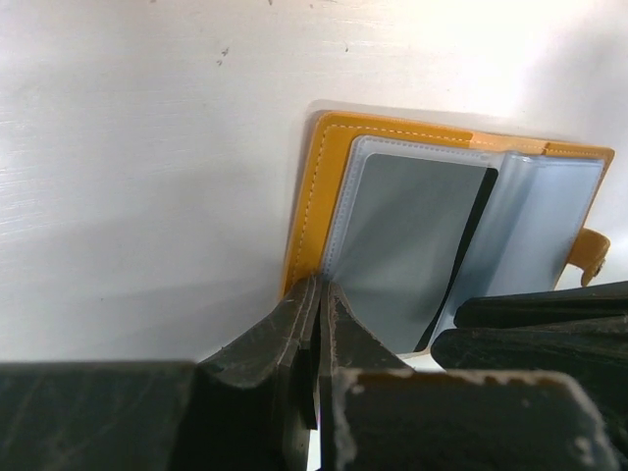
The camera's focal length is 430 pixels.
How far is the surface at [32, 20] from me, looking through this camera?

I'd say 8.9 cm.

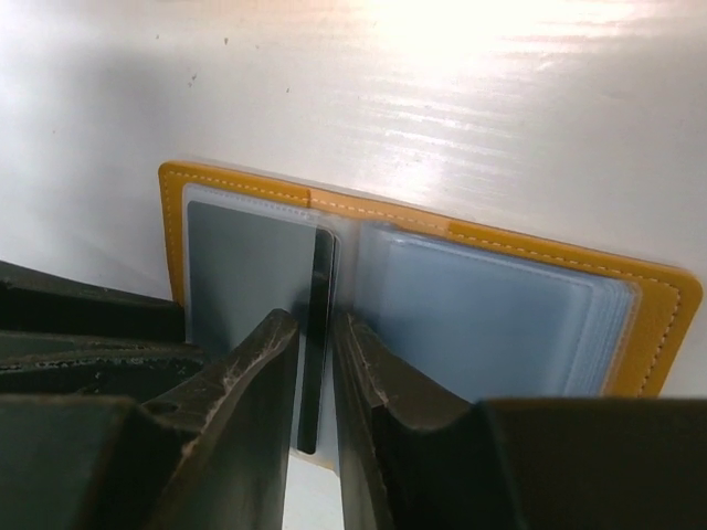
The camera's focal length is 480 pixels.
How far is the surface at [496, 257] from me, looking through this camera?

I'd say 13.1 cm.

